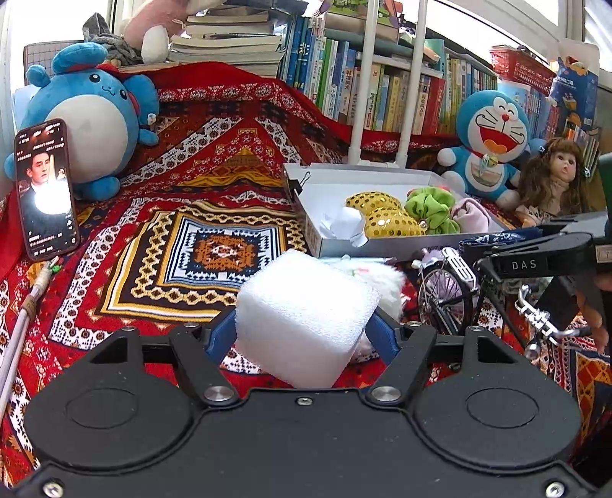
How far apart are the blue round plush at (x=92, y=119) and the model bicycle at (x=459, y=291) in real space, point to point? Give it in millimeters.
449
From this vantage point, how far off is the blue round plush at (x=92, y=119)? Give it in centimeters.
27.4
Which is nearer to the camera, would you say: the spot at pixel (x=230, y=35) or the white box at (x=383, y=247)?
white box at (x=383, y=247)
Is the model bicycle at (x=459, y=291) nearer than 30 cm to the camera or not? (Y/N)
Y
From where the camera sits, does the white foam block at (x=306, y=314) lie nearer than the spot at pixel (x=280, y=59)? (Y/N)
Y
